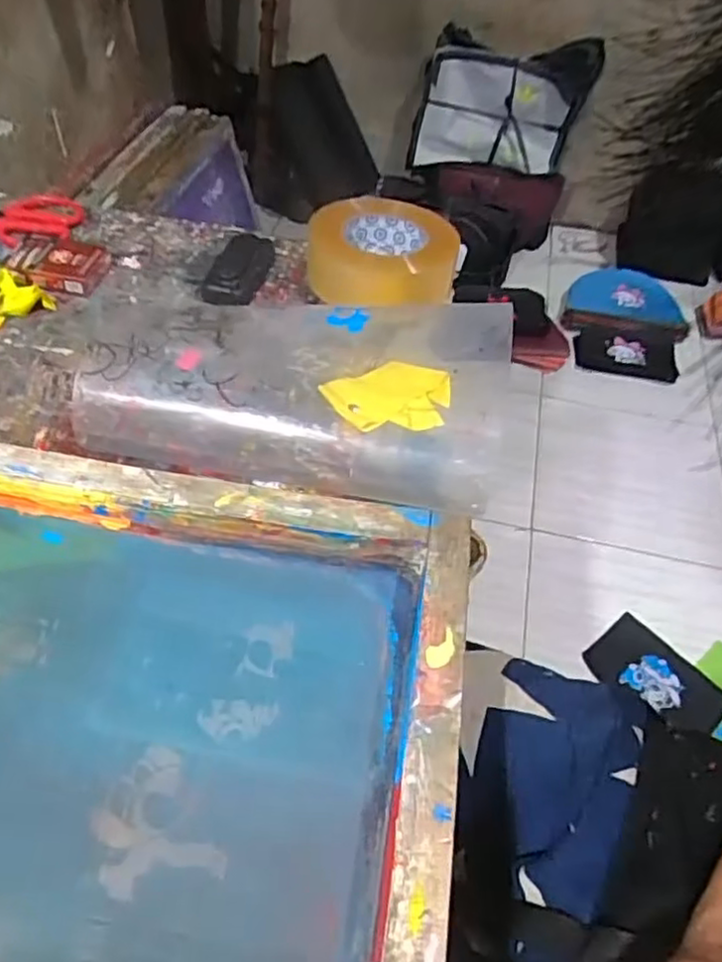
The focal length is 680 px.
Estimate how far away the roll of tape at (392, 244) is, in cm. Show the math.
Endpoints: (305, 252), (460, 251)
True span ≈ 15.1 cm
Span in pixels = √((460 - 305)² + (252 - 251)²) = 155 px
Depth = focal length · true span / span in pixels = 680 · 15.1 / 155 = 66.2 cm
